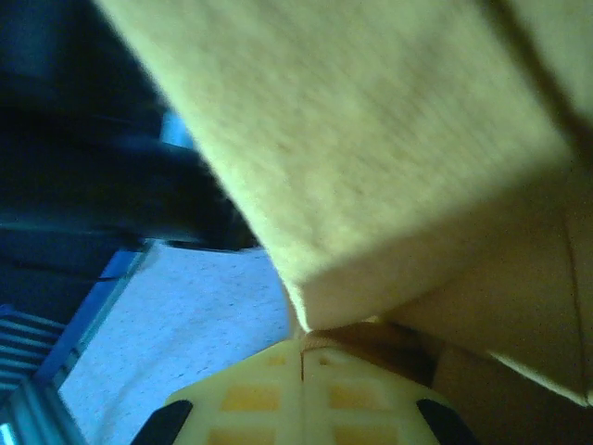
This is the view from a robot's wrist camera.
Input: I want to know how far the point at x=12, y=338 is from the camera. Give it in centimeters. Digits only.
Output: 55.7
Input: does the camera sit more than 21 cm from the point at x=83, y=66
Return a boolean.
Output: False
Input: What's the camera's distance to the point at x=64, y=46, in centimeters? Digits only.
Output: 13.1
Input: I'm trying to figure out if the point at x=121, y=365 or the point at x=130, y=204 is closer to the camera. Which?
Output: point at x=130, y=204
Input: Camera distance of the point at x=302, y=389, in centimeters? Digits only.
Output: 6.7
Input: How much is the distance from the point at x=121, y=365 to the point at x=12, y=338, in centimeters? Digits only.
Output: 22.3
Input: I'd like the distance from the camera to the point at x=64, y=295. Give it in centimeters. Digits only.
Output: 59.7
